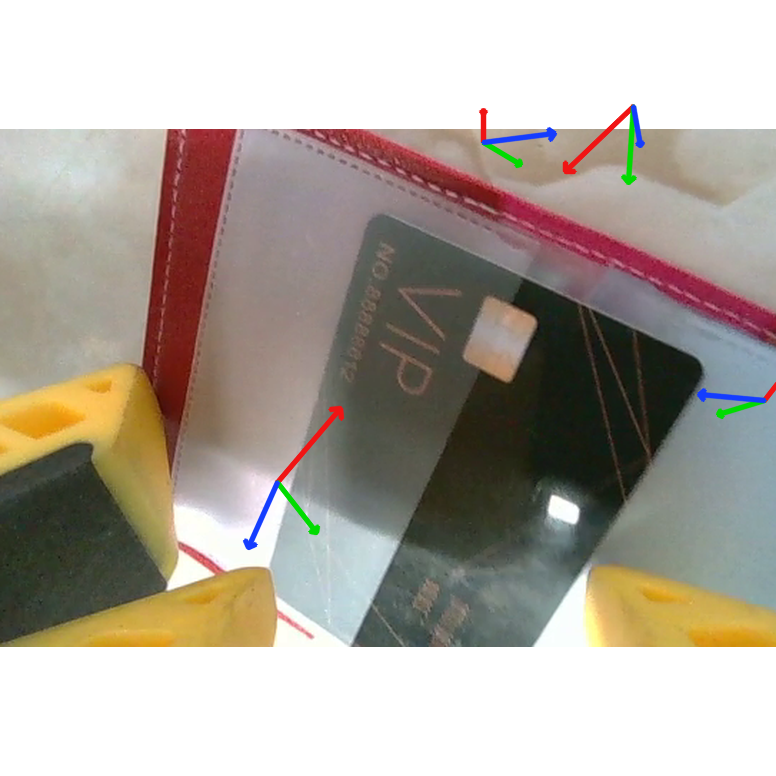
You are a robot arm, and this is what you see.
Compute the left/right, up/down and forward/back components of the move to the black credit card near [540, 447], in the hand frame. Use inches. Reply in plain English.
1 inch right, 1 inch up and 0 inches forward, relative to the hand.

